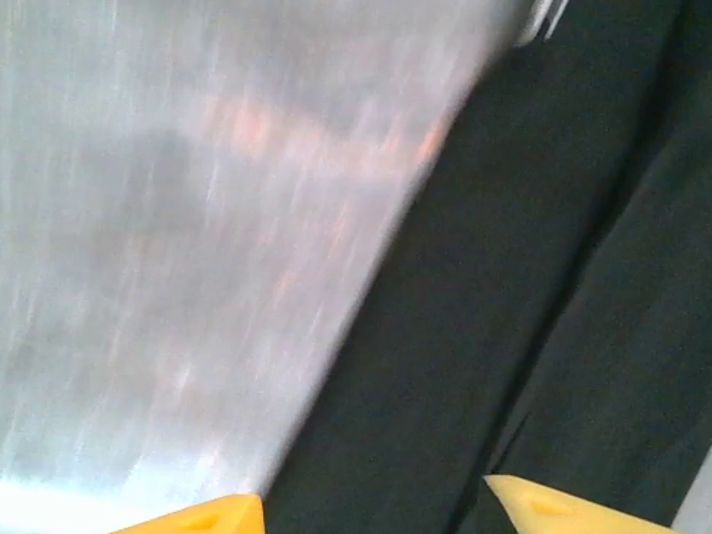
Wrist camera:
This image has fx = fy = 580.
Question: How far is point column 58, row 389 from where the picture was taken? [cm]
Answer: 20.5 cm

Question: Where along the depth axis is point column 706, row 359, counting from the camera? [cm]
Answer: 31.4 cm

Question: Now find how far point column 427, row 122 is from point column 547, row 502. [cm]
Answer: 18.3 cm

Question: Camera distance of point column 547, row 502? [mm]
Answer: 77 mm

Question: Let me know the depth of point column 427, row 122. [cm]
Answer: 23.6 cm

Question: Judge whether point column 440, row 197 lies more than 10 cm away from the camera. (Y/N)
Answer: Y

